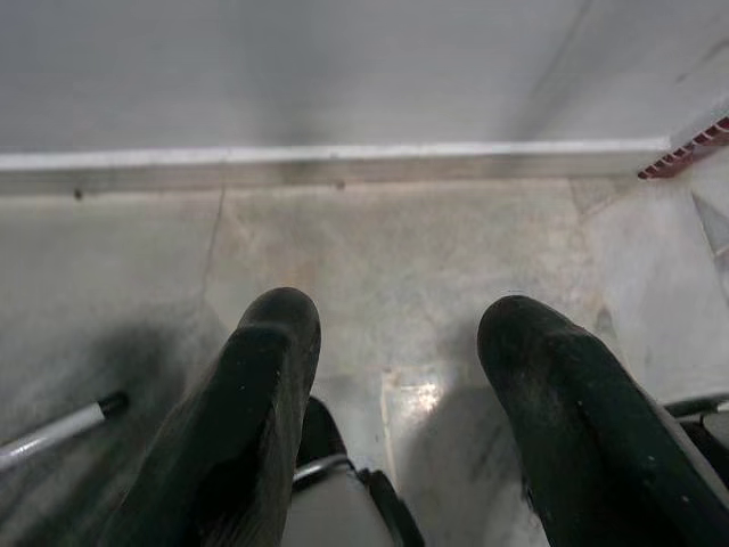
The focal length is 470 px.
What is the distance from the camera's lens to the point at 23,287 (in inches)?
23.96

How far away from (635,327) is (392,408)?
37.8cm

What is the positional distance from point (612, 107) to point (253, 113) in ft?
1.426

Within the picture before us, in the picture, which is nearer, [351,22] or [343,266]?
[351,22]

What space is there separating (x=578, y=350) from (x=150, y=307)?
24.78 inches

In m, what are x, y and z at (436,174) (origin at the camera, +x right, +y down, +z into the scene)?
(0.103, -0.145, 0.676)

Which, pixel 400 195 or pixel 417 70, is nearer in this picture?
pixel 417 70

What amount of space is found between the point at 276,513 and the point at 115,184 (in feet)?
2.177

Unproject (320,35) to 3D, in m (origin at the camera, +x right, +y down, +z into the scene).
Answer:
(-0.041, -0.213, 0.408)

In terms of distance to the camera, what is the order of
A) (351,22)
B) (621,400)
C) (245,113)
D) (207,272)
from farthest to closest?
(207,272), (245,113), (351,22), (621,400)

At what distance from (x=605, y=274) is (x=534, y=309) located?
2.210 ft

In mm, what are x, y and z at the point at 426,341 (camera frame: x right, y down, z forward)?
(82, 94, 635)

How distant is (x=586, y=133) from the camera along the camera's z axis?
2.079ft

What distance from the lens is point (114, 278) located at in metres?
0.617

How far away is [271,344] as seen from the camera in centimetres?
7.2

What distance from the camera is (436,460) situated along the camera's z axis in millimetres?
605

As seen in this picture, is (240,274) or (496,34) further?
(240,274)

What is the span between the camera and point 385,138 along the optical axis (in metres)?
0.596

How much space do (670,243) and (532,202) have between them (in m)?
0.227

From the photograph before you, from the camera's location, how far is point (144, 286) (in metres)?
0.617

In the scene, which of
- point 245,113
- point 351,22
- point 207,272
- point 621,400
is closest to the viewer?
point 621,400

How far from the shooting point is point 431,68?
18.13 inches

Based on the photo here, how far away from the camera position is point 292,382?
0.237 feet
